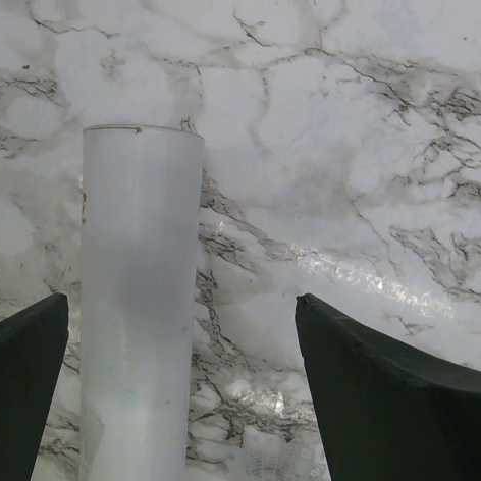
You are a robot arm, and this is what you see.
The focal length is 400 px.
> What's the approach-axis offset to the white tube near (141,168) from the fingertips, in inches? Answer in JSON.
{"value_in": 2.7}
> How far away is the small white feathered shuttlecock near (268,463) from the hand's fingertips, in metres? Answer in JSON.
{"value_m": 0.195}
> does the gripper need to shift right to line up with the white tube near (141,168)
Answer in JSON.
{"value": false}
